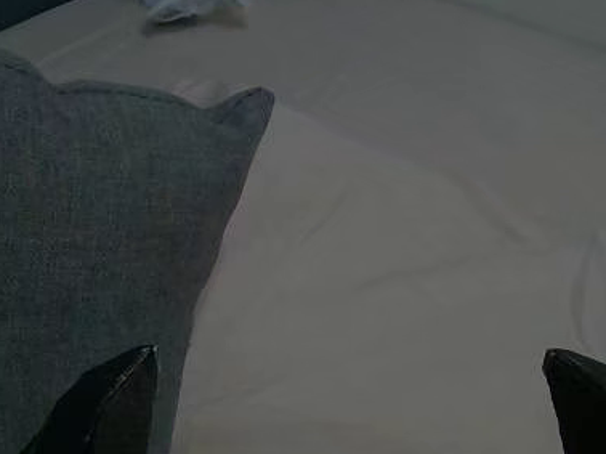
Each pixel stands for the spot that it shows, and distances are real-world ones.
point-to-point distance the point at (x=185, y=312)–the point at (x=408, y=315): 0.191 m
estimated depth of the point at (x=542, y=36): 0.832 m
the point at (x=185, y=312) depth value: 0.200 m
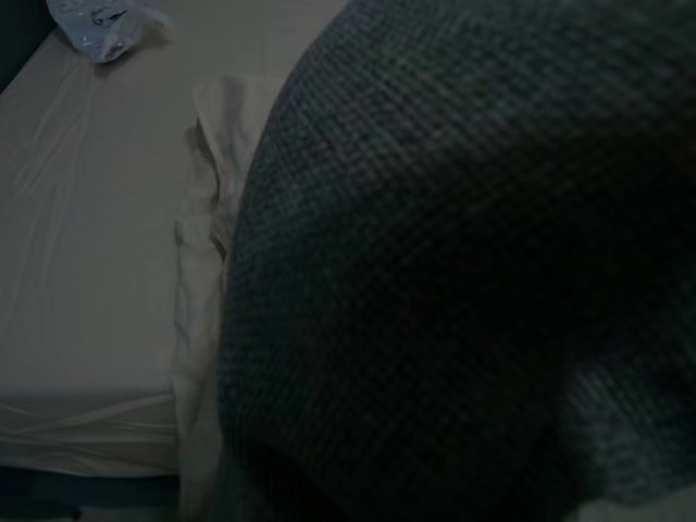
point-to-point distance the point at (x=63, y=338)–the point at (x=45, y=361): 0.022 m
estimated depth of the point at (x=45, y=361): 0.357 m
the point at (x=411, y=114) depth value: 0.067 m
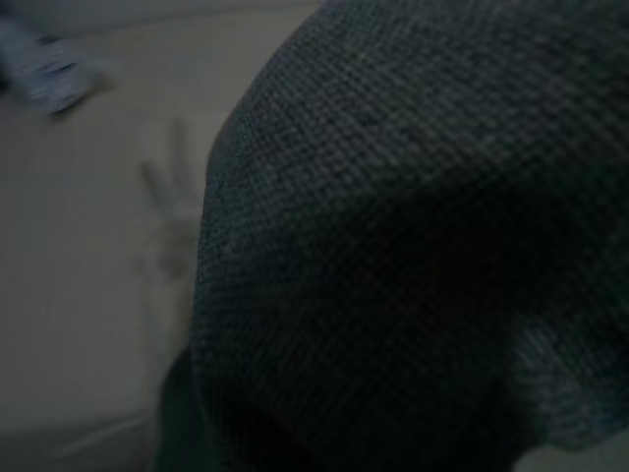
point-to-point distance the point at (x=89, y=84)–the point at (x=100, y=388): 0.541 m
estimated depth of the point at (x=378, y=172): 0.061 m
the point at (x=49, y=418) depth value: 0.342 m
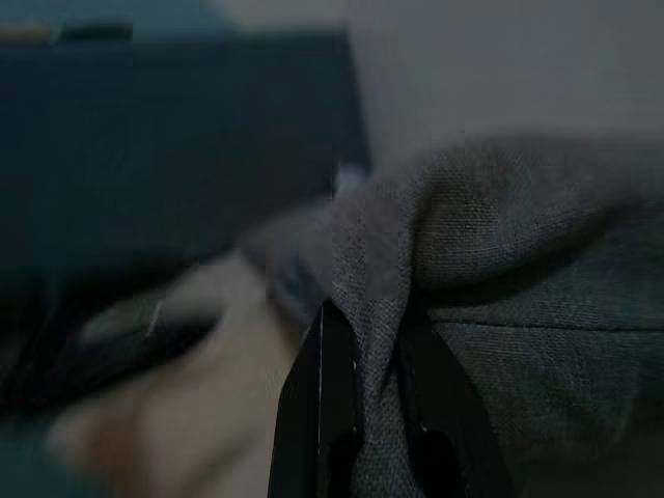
point-to-point distance the point at (x=493, y=445)–the point at (x=257, y=85): 0.909 m
estimated depth of the point at (x=468, y=359): 0.093 m
the point at (x=257, y=85) depth value: 0.881 m
